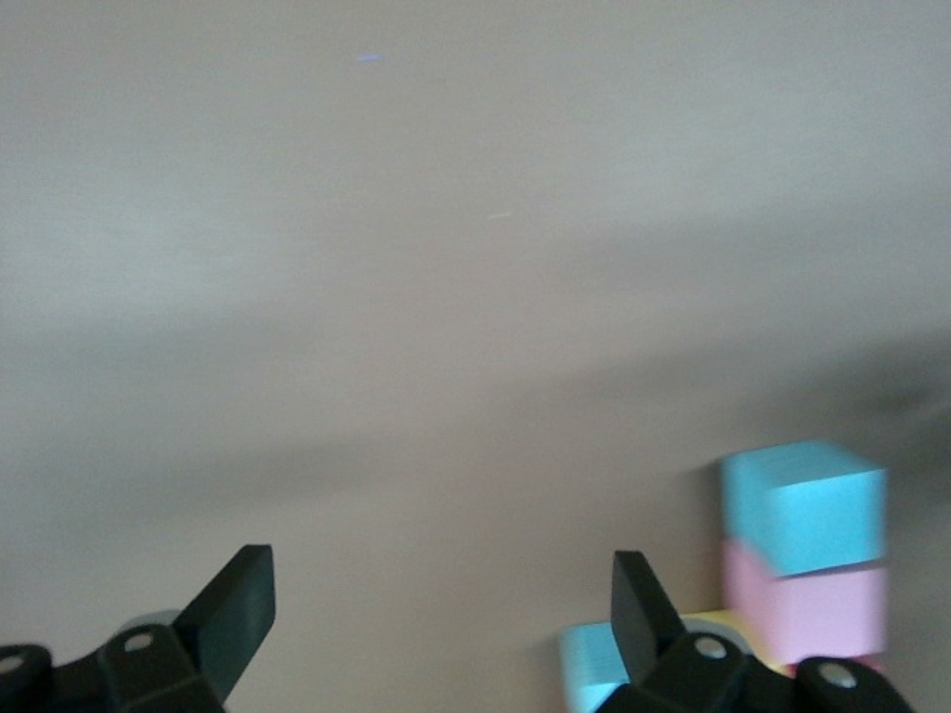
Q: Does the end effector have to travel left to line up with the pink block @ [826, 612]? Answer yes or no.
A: no
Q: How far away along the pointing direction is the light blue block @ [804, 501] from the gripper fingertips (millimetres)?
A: approximately 172 millimetres
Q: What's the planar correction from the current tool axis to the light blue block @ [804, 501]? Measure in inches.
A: 8.0 inches right, 1.4 inches down
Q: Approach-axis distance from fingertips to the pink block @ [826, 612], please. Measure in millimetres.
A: approximately 181 millimetres
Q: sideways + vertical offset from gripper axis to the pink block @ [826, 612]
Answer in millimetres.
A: 225 millimetres right, 109 millimetres down
